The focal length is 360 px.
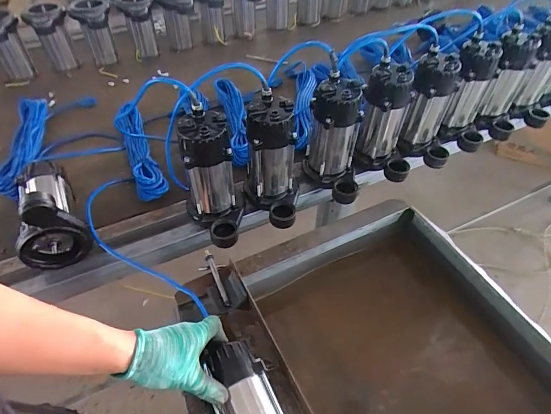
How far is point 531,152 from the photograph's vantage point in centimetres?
218.8

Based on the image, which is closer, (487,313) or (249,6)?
(487,313)

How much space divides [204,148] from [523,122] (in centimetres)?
100.6

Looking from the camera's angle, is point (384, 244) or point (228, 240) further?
point (384, 244)

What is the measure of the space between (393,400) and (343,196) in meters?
0.430

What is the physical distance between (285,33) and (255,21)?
6.68 inches

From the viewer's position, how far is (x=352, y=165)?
2.842ft

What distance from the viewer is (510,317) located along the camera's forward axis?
27.27 inches

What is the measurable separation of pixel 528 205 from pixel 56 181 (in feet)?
7.037

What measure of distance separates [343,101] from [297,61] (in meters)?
0.539

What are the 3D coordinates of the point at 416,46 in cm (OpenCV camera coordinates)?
(53.4, -60.6, 137.0)

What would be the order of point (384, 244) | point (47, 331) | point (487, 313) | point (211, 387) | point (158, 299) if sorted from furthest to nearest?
point (158, 299), point (384, 244), point (487, 313), point (211, 387), point (47, 331)

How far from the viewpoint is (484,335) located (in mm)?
766

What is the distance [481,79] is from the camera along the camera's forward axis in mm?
875

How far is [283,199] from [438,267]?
1.377 feet

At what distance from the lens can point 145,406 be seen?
4.147 ft

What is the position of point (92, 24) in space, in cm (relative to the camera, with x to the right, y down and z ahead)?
(-60.3, -60.0, 119.2)

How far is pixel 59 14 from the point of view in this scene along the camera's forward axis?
49.54 inches

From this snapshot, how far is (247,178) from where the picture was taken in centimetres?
84.1

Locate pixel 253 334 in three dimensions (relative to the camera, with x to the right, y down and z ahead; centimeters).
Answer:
(-3.8, 22.3, 63.4)

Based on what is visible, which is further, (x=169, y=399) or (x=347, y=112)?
(x=169, y=399)

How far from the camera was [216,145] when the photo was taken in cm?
64.0

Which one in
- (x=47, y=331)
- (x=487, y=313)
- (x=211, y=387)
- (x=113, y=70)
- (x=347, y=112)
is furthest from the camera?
(x=113, y=70)
